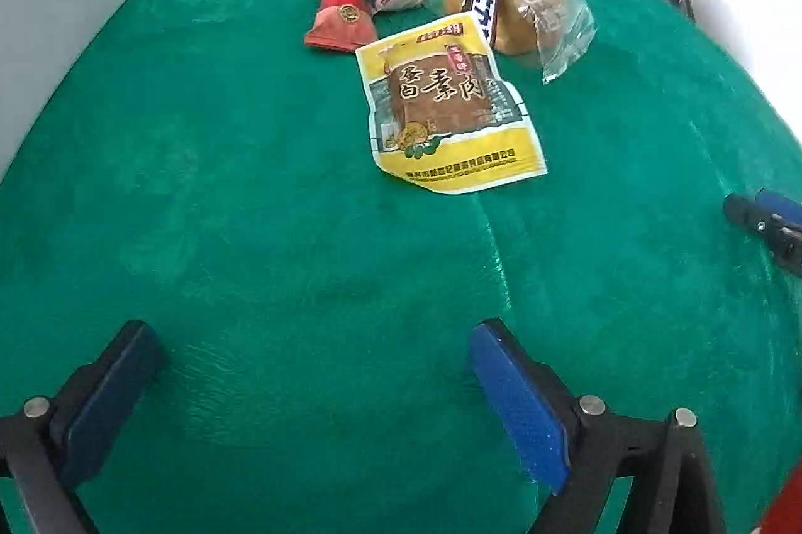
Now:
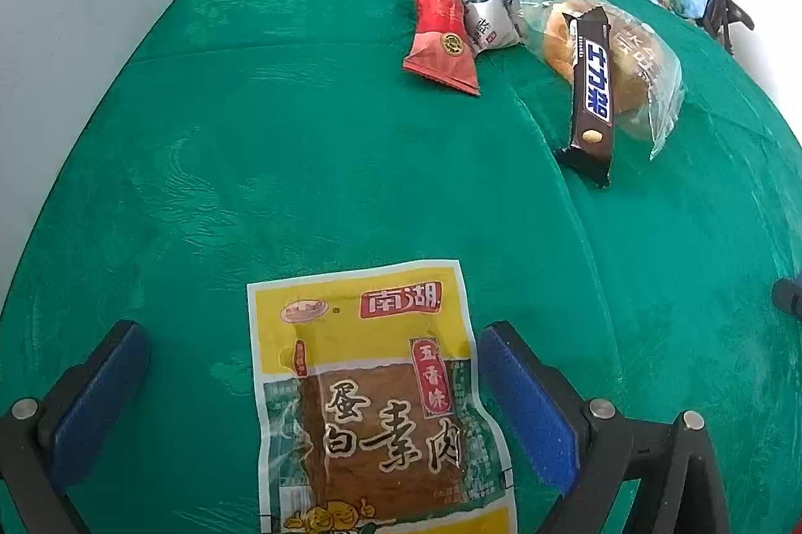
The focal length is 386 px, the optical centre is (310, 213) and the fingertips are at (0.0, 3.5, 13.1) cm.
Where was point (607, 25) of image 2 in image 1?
out of view
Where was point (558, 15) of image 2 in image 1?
out of view
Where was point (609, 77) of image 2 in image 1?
[495, 15]
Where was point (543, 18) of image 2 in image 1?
out of view
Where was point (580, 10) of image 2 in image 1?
out of view
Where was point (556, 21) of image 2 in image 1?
out of view
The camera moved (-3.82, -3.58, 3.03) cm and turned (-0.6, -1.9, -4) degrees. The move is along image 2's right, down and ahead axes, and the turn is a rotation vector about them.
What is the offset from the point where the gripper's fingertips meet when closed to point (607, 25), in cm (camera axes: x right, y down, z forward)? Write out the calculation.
Match in image 1: out of view, so can't triangulate
Depth ≈ 15.1 cm
Right of the camera ≈ 17.0 cm
Down from the camera ≈ -10.7 cm
From the fingertips = (right, down, depth) − fingertips = (17.0, -10.7, 15.1) − (0.0, 3.5, 13.1) = (17.0, -14.2, 2.0) cm
Between the fingers? no
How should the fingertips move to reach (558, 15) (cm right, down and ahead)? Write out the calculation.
Match in image 1: out of view, so can't triangulate
Depth ≈ 18.1 cm
Right of the camera ≈ 15.5 cm
Down from the camera ≈ -12.4 cm
From the fingertips = (right, down, depth) − fingertips = (15.5, -12.4, 18.1) − (0.0, 3.5, 13.1) = (15.5, -15.9, 5.0) cm
Between the fingers? no
